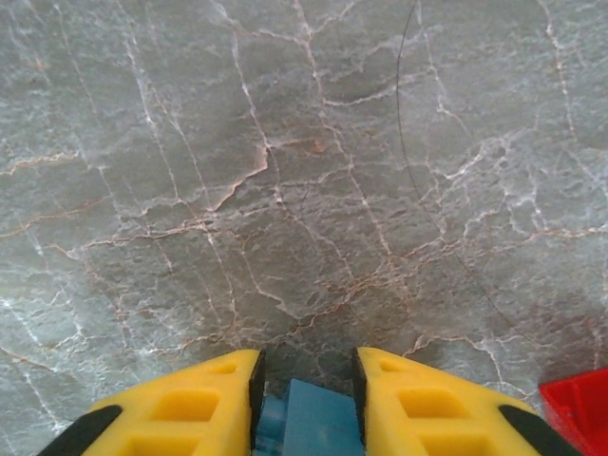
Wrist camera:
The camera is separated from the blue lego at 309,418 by 8.9 centimeters.
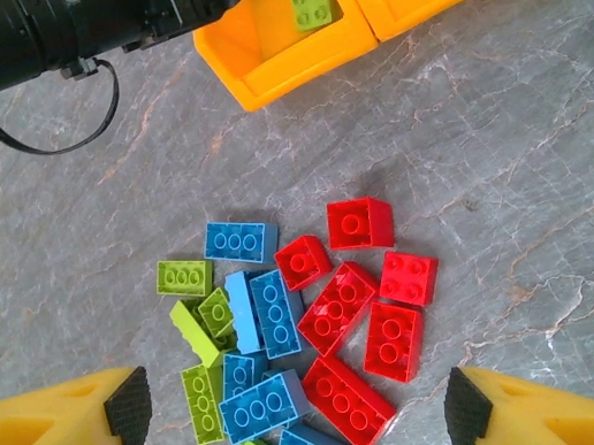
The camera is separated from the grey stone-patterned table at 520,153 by 28.3 centimeters.
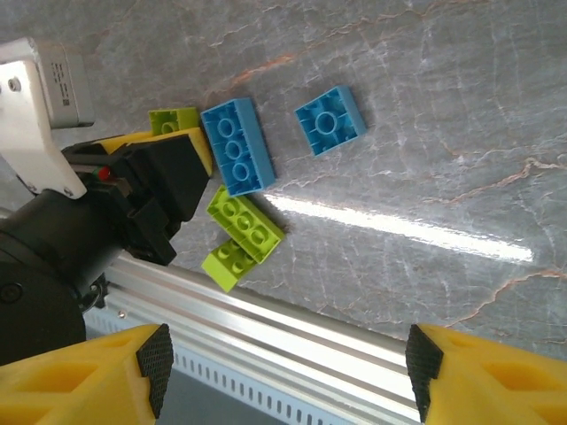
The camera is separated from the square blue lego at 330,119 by 21.4 centimeters.
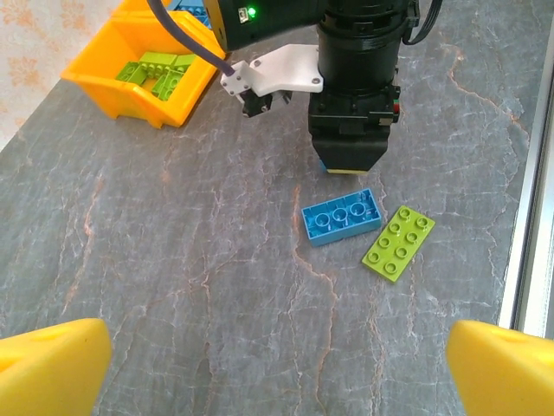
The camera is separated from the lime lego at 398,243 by 28.6 centimeters.
